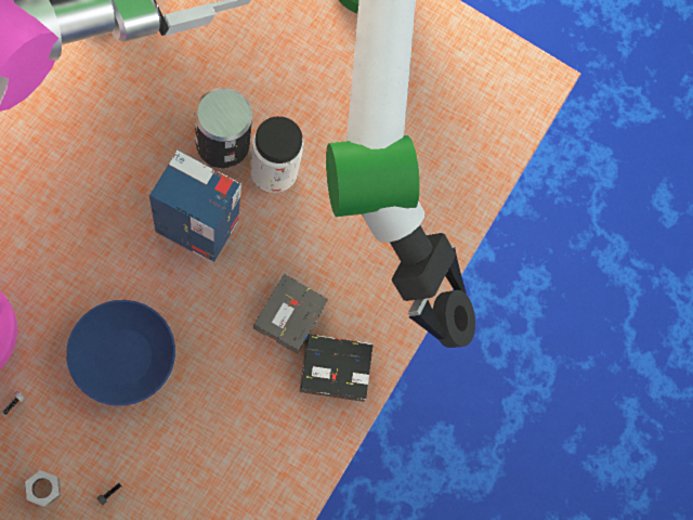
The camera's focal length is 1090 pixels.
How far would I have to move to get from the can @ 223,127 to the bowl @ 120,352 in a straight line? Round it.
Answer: 1ft.
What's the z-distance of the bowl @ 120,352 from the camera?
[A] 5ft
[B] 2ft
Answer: [A]
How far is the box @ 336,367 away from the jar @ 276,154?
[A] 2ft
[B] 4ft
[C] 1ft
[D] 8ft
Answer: [C]
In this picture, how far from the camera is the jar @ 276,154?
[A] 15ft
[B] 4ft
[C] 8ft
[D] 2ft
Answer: [B]
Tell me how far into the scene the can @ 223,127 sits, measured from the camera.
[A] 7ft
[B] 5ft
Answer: [B]
